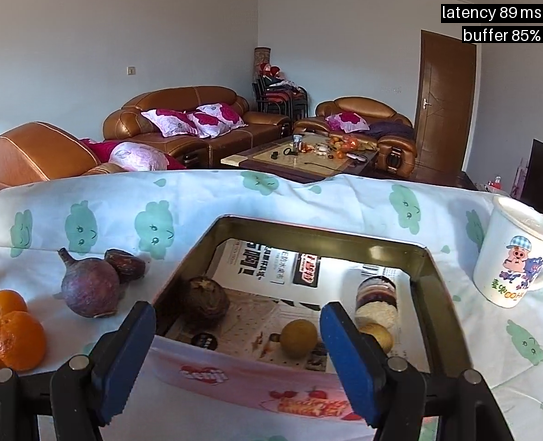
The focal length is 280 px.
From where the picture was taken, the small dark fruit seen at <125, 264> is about 21.6 centimeters away.
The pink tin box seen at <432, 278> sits 20.8 centimeters from the camera.
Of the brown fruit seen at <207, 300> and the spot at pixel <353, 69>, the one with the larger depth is the spot at pixel <353, 69>.
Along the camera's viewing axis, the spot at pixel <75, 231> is 26.3 centimeters out.
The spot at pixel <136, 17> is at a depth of 206.5 centimeters.
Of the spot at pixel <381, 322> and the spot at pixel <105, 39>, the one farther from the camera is the spot at pixel <105, 39>.
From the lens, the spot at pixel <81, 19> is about 156.7 centimeters away.
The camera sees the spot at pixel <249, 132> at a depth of 287.1 centimeters.
